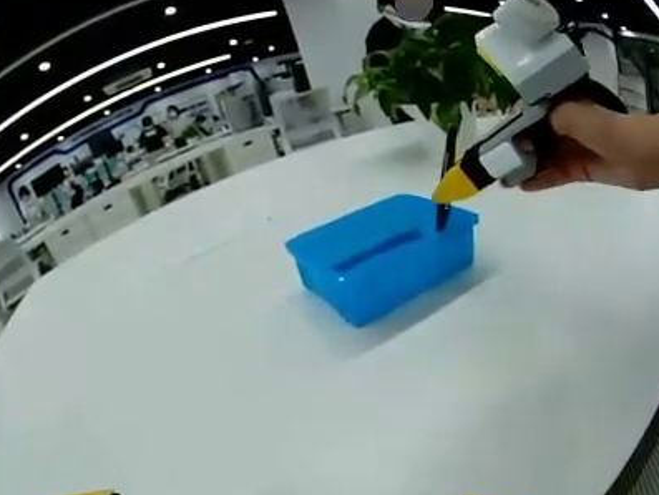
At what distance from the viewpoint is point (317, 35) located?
3.074 meters

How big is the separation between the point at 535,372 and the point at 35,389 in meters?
0.562

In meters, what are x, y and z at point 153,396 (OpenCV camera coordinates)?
(-0.162, 0.131, 0.271)

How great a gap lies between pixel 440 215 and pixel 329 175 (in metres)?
0.502

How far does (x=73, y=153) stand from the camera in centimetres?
405.8

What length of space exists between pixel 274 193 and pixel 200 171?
3.648 meters

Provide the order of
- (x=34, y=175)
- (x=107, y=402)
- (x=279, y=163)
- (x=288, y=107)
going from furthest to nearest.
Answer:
(x=34, y=175) > (x=288, y=107) > (x=279, y=163) > (x=107, y=402)

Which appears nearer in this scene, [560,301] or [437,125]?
[560,301]

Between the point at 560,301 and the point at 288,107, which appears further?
the point at 288,107

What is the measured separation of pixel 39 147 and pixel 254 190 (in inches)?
207.84

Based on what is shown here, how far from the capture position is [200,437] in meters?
0.220

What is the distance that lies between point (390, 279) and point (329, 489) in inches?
6.86

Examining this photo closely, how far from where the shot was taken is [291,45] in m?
4.660

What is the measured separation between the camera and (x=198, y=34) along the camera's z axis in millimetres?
4061

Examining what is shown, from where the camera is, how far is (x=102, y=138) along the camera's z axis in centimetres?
418.4

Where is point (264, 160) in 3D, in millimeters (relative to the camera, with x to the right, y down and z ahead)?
(-488, -700, 2681)

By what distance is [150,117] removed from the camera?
4345 millimetres

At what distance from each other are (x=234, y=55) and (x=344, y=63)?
7.562 feet

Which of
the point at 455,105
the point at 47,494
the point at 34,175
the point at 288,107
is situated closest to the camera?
the point at 47,494

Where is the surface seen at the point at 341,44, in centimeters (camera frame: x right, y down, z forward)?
(15.8, -194.0, 291.1)

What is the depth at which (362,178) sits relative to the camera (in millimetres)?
707

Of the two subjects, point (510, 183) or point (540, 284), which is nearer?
point (510, 183)

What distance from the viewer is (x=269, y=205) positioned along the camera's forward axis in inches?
27.12
